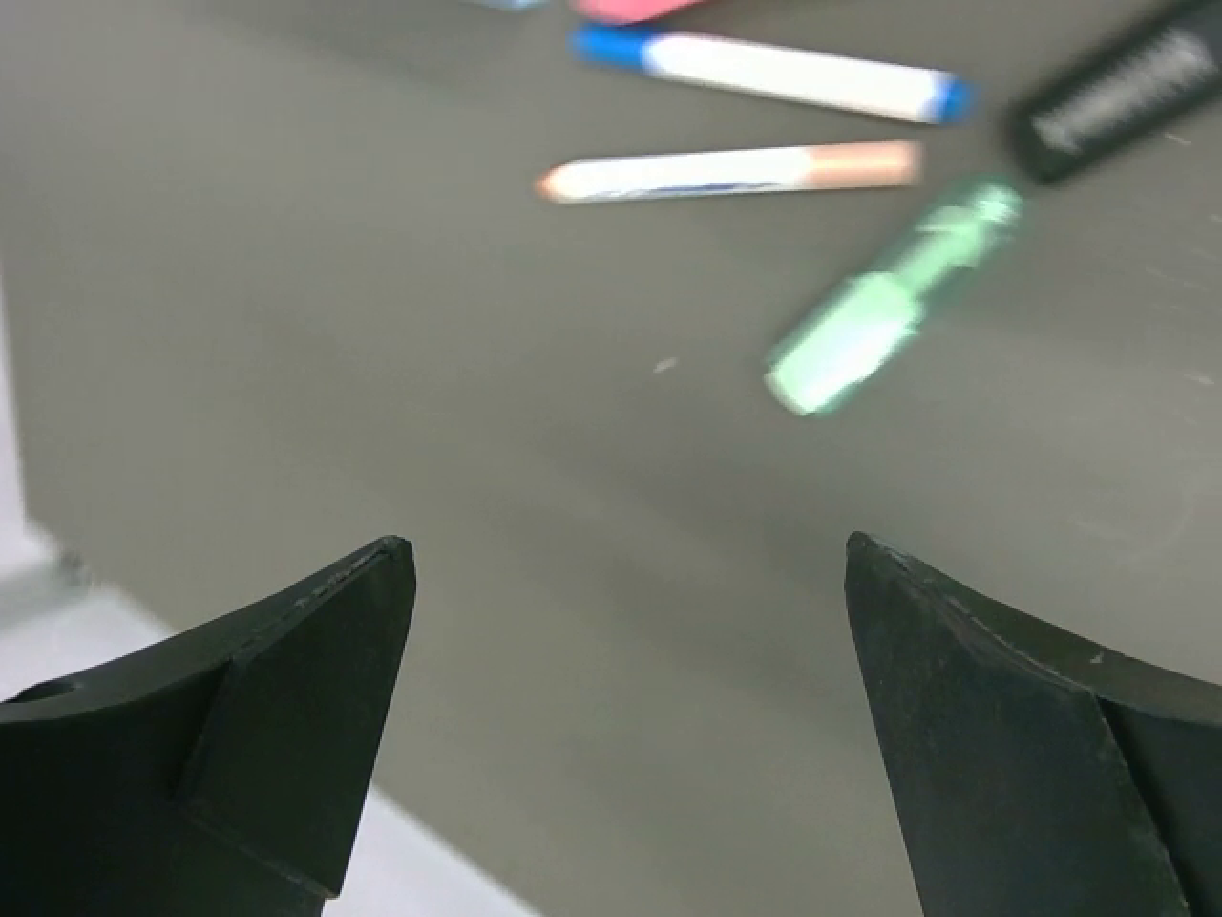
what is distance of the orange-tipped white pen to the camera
The camera is separated from the orange-tipped white pen by 21.1 cm.
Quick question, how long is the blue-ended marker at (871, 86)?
The length of the blue-ended marker at (871, 86) is about 12.6 cm.
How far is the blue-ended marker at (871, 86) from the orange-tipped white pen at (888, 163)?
The straight-line distance between the blue-ended marker at (871, 86) and the orange-tipped white pen at (888, 163) is 2.1 cm.
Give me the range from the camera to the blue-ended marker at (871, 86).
The z-distance from the camera to the blue-ended marker at (871, 86) is 20.7 cm.
